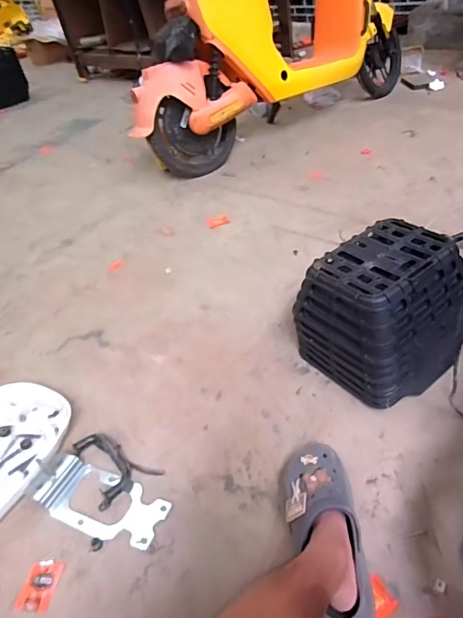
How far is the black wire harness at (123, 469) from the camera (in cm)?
83.5
